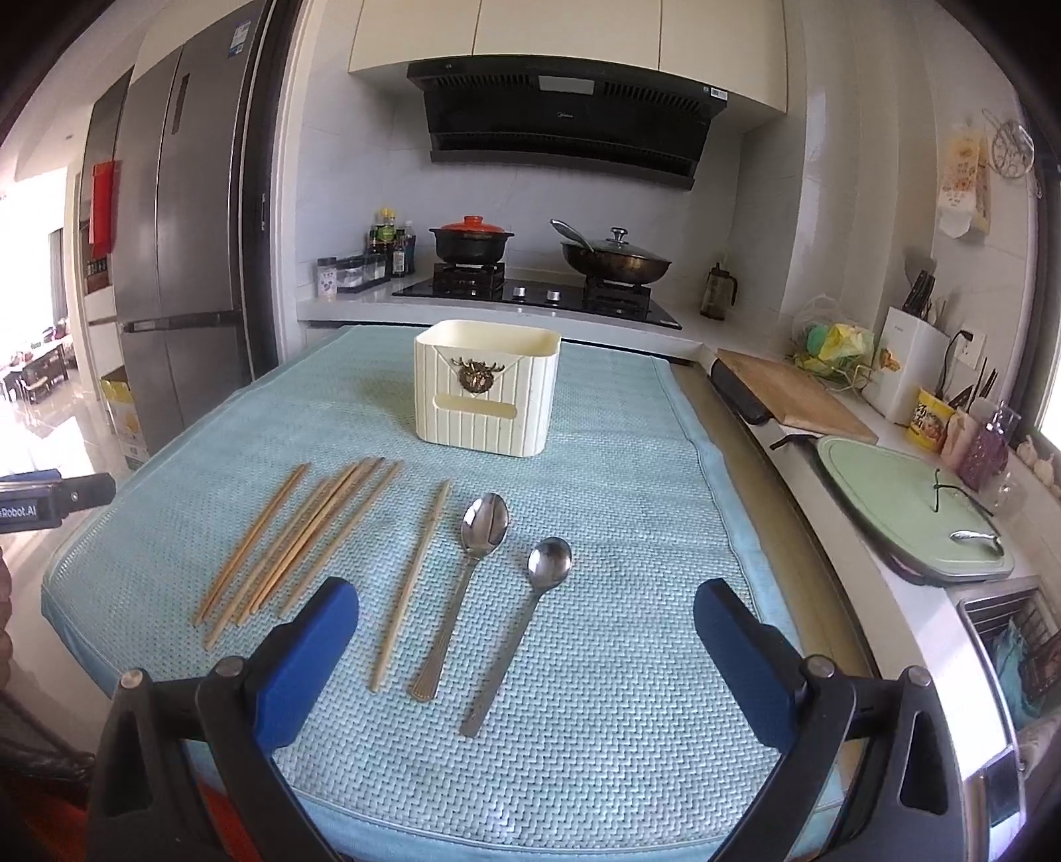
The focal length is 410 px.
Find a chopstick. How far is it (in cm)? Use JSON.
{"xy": [443, 489], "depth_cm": 40.5}
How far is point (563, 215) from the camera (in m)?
1.236
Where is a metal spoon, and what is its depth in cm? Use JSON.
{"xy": [484, 525], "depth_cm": 35.6}
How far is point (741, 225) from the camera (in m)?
1.061
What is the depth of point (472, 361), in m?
0.427
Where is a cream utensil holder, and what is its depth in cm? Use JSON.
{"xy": [484, 378], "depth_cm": 43.4}
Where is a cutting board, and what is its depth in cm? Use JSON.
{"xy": [797, 399], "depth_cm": 55.3}
